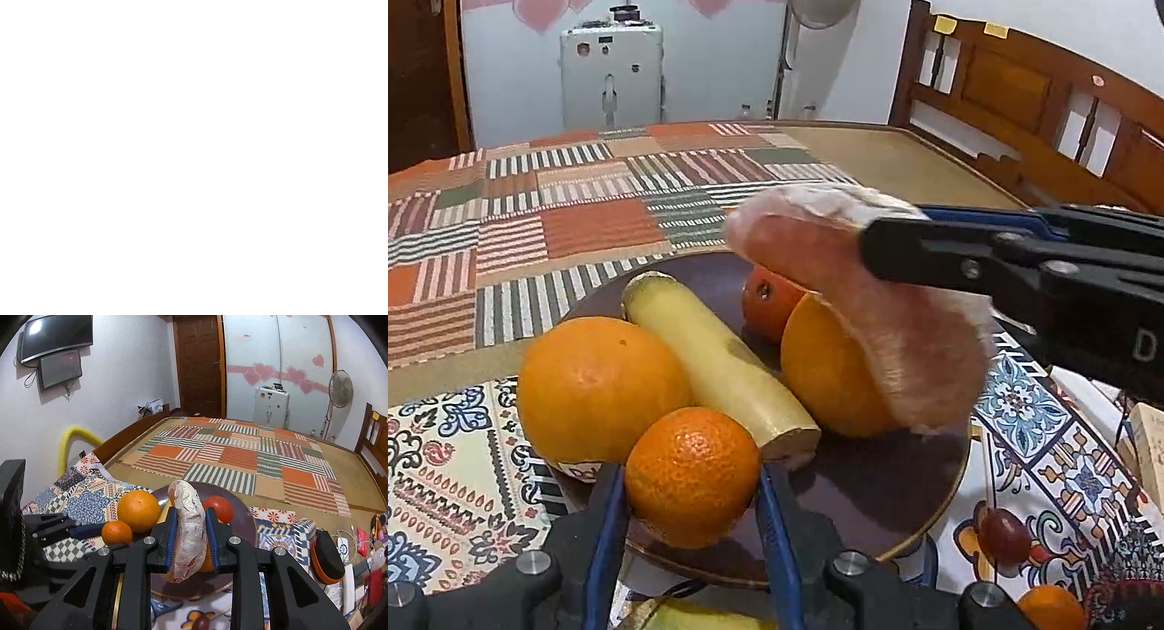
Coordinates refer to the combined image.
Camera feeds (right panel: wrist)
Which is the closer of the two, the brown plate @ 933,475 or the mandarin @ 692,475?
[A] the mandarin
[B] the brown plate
[A]
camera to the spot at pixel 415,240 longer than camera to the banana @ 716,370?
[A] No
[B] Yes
[B]
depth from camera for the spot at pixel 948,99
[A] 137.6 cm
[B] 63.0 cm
[A]
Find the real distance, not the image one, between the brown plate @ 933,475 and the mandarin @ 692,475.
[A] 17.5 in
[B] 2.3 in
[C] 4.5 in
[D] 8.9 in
[C]
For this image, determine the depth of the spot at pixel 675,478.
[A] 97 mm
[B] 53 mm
[A]
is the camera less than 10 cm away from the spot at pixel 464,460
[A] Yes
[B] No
[B]
